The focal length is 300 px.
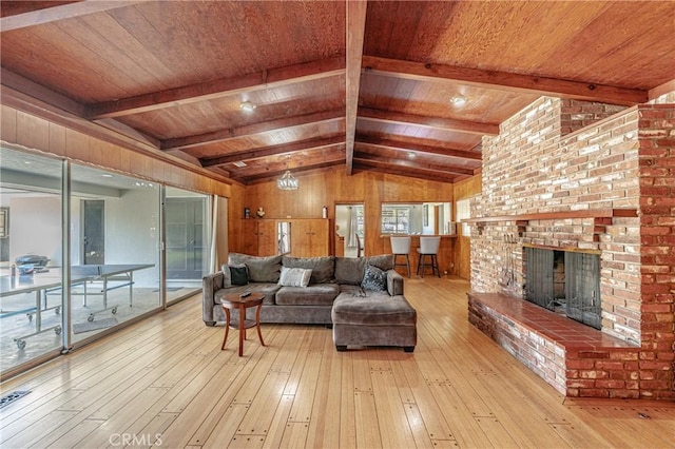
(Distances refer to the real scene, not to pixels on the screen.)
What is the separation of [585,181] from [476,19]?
1750mm

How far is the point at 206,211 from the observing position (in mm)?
6375

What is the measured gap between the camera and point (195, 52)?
2416 millimetres

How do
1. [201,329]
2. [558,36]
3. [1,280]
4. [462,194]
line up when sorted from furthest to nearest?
[462,194]
[201,329]
[1,280]
[558,36]

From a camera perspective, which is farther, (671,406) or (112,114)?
(112,114)

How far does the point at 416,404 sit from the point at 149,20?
3.24m

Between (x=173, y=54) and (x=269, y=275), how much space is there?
3025mm

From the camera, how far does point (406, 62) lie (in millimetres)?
2707

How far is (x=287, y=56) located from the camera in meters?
2.64

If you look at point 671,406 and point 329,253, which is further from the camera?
point 329,253

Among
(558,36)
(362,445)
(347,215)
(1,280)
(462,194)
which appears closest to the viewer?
(362,445)

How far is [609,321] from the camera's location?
8.17 ft

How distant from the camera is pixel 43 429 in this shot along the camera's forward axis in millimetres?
1948

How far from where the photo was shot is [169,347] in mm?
3270

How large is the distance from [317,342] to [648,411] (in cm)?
272

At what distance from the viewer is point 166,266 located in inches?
190

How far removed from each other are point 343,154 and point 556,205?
4578 mm

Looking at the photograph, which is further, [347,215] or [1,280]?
[347,215]

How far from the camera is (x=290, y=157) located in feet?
21.9

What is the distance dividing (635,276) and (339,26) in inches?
115

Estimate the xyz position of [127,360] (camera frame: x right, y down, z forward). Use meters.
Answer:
(-2.06, 1.34, 2.93)

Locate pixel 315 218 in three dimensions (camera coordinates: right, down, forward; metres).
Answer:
(-0.55, -0.15, 7.68)

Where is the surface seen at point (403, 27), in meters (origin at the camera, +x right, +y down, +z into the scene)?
(0.50, -1.49, 2.27)
